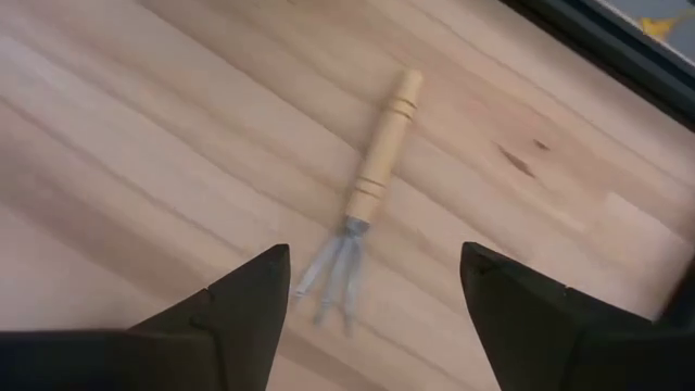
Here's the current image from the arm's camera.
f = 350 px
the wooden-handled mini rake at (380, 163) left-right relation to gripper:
right
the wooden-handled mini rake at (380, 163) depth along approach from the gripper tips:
0.118 meters
